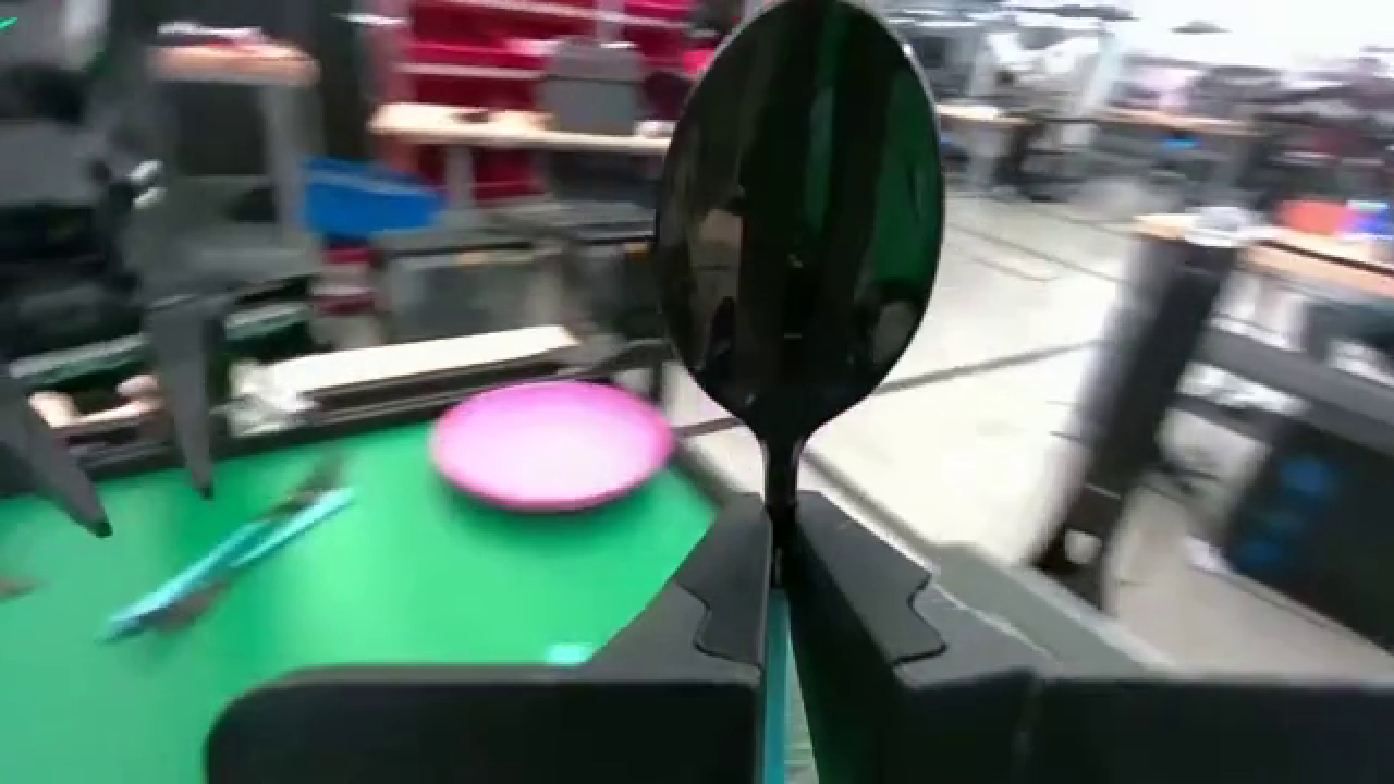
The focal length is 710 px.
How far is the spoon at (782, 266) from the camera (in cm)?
9.7
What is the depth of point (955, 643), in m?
0.06
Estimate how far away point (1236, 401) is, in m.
2.36
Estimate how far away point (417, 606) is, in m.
0.47
